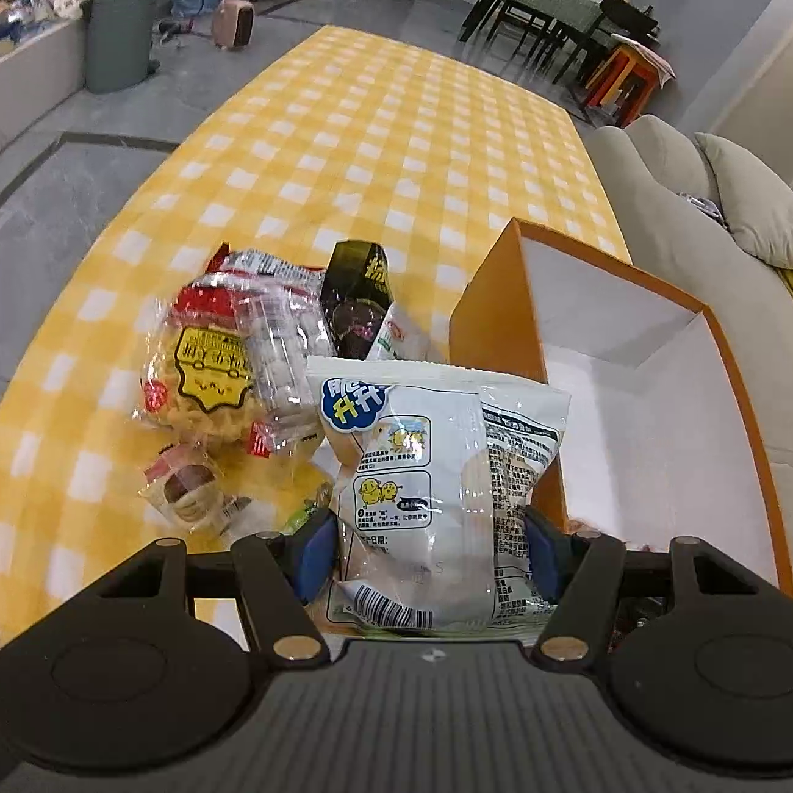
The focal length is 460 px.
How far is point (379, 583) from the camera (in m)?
0.127
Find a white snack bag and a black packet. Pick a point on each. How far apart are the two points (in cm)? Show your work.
White snack bag: pixel (436, 482), depth ~ 13.1 cm
Black packet: pixel (358, 293), depth ~ 30.8 cm
Gap across the image ~ 11.3 cm
Depth gap = 30.8 - 13.1 = 17.7 cm
Total distance = sqrt(gap across the image**2 + depth gap**2) = sqrt(11.3**2 + 17.7**2) = 21.0 cm
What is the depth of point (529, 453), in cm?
14.2
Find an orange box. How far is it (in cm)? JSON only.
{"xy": [491, 305], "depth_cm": 28.8}
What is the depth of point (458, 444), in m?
0.136
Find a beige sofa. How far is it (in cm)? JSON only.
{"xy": [729, 247], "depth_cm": 81.0}
